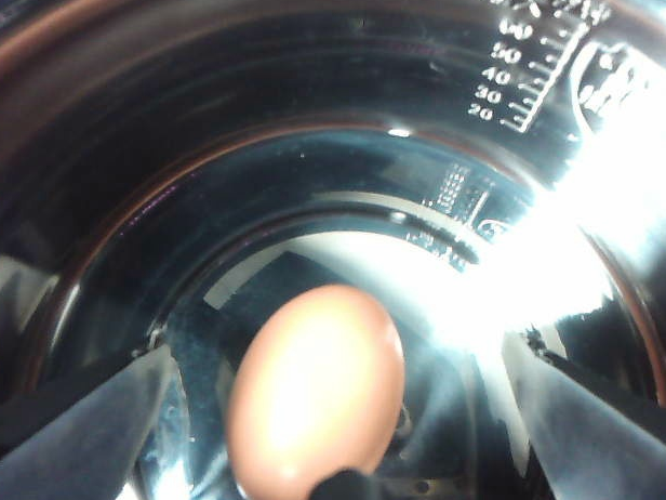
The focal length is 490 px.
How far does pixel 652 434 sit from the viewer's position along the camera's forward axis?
82mm

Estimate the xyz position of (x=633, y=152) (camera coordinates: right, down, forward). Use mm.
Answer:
(74, -24, 119)

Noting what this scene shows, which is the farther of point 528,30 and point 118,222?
point 118,222

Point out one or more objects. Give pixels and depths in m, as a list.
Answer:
- egg (316, 394): 0.105 m

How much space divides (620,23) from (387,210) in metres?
0.093

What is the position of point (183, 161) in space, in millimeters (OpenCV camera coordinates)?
(-47, -28, 153)

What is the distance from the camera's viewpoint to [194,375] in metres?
0.164

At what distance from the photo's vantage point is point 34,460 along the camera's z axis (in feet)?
0.261

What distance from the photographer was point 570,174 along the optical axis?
0.447 feet

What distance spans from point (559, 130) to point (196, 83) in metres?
0.097

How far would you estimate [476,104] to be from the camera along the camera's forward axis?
137 mm

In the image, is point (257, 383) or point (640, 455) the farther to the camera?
point (257, 383)

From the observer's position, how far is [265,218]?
178mm

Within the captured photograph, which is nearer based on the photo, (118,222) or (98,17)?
(98,17)

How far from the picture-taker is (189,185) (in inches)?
6.28

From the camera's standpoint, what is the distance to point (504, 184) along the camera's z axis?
154 millimetres

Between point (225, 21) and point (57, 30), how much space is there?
36 mm

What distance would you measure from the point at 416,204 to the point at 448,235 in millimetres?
16
